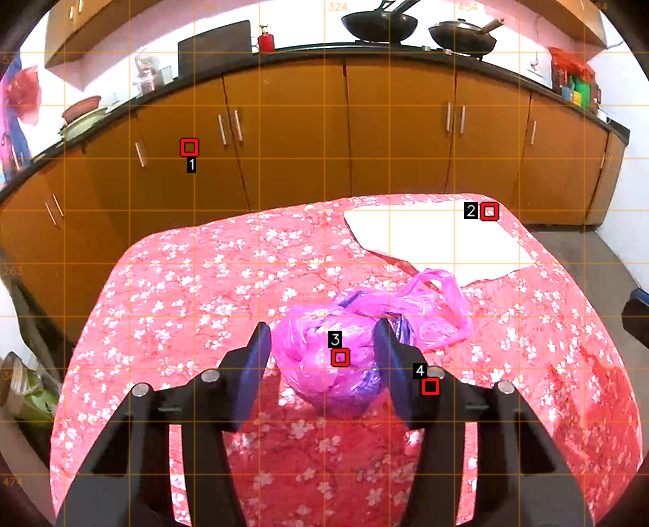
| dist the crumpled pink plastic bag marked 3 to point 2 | 28.5 centimetres. |
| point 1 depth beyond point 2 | 44.6 centimetres. |
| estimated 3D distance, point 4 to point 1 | 93.7 centimetres. |
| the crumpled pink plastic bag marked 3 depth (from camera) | 10.8 centimetres. |
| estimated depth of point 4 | 6.9 centimetres. |
